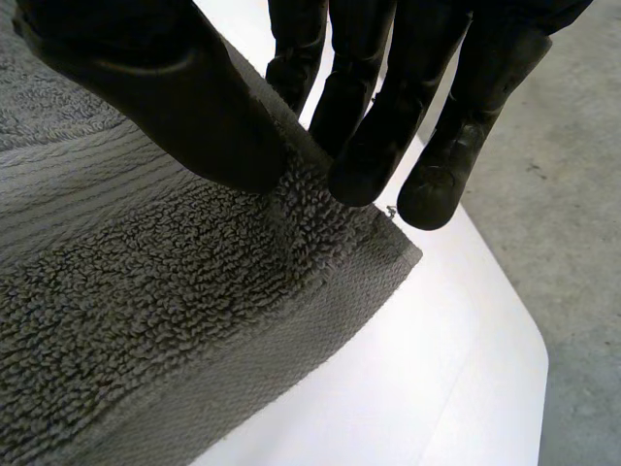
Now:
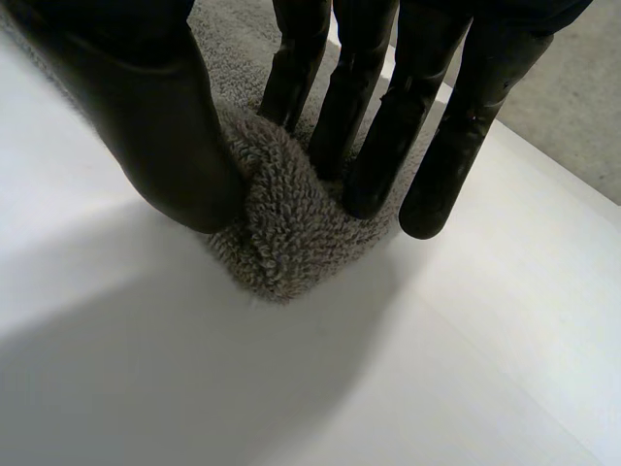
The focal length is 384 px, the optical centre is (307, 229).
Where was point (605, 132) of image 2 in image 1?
[483, 150]
